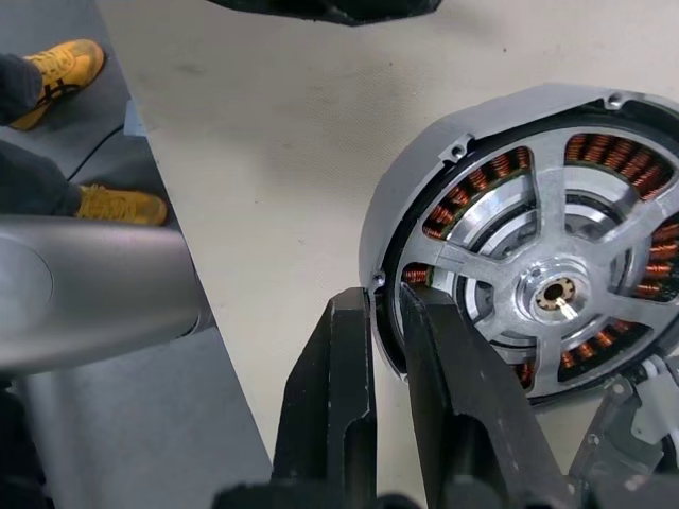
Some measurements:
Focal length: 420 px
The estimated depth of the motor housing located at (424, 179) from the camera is 8.7 centimeters.
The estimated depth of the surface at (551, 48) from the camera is 17.9 centimeters.
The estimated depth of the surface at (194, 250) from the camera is 17.0 centimeters.
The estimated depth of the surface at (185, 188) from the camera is 17.4 centimeters.
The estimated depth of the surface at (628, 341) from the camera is 10.7 centimeters.
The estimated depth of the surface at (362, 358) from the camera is 7.0 centimeters.
